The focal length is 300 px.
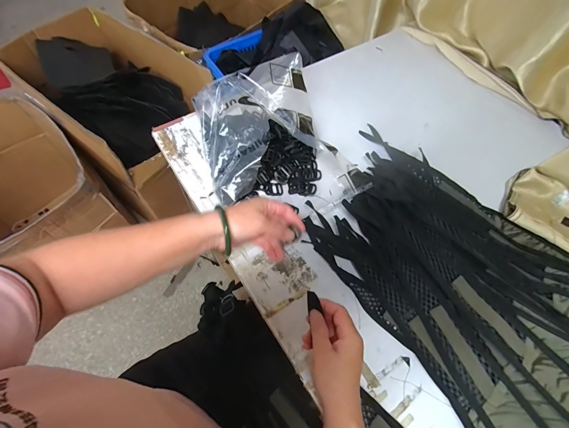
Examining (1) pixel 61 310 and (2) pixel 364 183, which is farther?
(2) pixel 364 183

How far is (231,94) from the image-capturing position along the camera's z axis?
0.567 meters

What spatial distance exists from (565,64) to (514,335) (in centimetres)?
63.2

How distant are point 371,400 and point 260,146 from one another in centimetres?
42.4

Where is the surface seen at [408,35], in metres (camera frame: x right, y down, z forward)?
(0.334, -0.481, 0.813)

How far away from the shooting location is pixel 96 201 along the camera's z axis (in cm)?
89.8

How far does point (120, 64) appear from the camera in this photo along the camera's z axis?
1212 mm

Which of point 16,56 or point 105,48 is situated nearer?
point 16,56

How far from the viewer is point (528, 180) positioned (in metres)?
0.592

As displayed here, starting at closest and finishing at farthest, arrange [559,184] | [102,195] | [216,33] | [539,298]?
[539,298] → [559,184] → [102,195] → [216,33]

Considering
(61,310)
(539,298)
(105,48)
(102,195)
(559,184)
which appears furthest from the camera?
(105,48)

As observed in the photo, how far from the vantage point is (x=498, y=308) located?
445 mm

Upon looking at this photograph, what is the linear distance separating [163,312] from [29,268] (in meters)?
0.915

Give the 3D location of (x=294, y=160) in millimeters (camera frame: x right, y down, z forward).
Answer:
(20, -108, 606)

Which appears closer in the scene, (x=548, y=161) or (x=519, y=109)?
(x=548, y=161)

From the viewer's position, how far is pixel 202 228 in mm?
387

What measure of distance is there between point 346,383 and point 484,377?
0.713ft

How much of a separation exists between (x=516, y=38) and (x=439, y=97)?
0.603 feet

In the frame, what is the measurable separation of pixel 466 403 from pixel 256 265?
0.357 metres

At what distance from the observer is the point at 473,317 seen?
44.4 centimetres

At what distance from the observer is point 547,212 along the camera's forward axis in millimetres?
574

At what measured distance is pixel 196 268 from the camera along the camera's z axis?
1.218 metres

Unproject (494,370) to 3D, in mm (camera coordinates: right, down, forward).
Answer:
(287, 214, 412)
